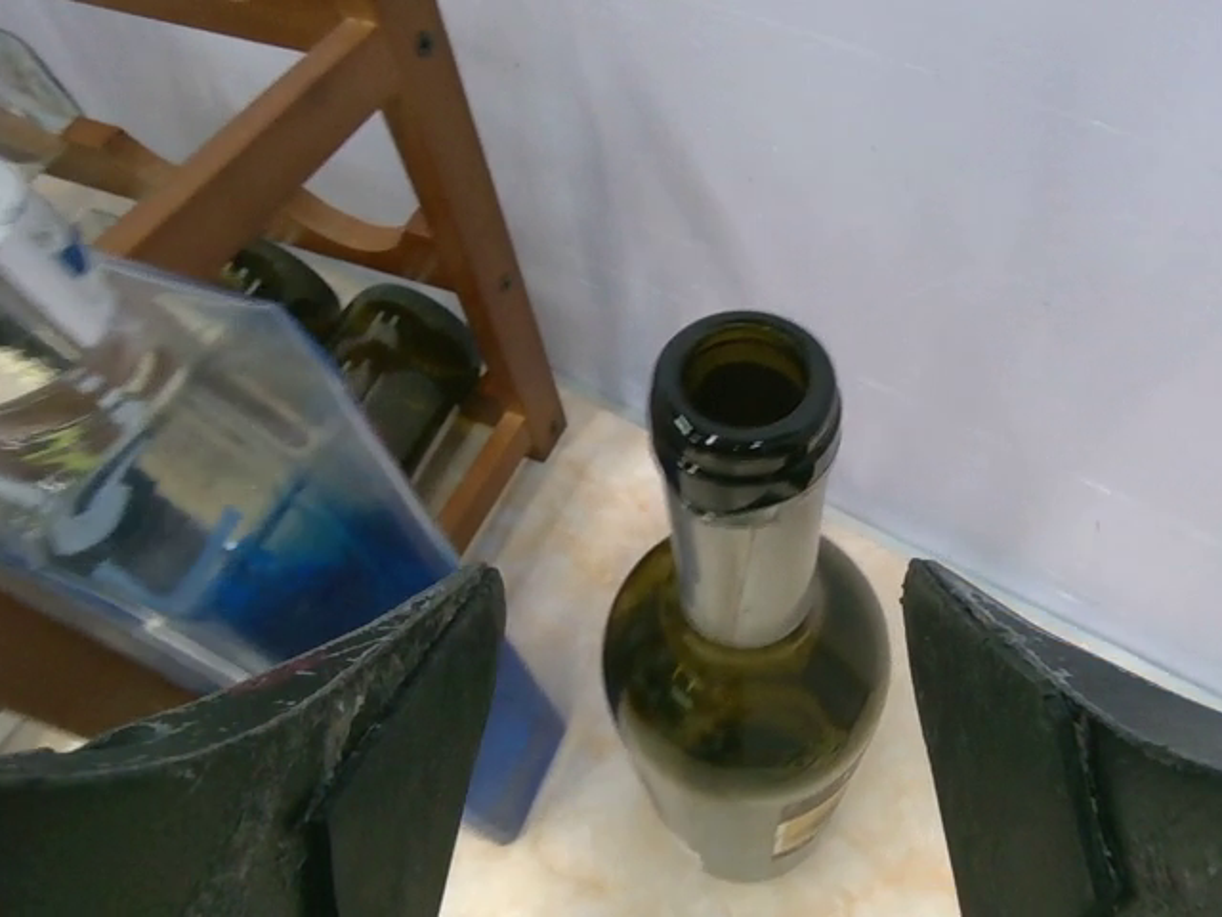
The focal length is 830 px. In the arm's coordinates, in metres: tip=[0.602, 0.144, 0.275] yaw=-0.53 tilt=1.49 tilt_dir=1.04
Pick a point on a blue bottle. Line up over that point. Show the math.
Blue bottle: at (161, 482)
Spot straight below the gripper: (704, 577)
Offset right in the image ≈ -0.092 m
Offset up in the image ≈ 0.009 m
Image right, in the arm's axes = (cos(yaw), sin(yaw)) = (cos(-0.53), sin(-0.53)) = (0.863, -0.506)
Image up, in the arm's axes = (-sin(yaw), cos(yaw)) = (0.506, 0.863)
Move = offset right * image right + offset up * image up = -0.092 * (0.863, -0.506) + 0.009 * (0.506, 0.863) = (-0.075, 0.054) m
Goal = tip + move = (0.602, 0.144) + (-0.075, 0.054) = (0.527, 0.198) m
Distance to move = sqrt((-0.075)^2 + 0.054^2) = 0.092 m
Already lined up (within 0.02 m)? 0.092 >= 0.02, so no
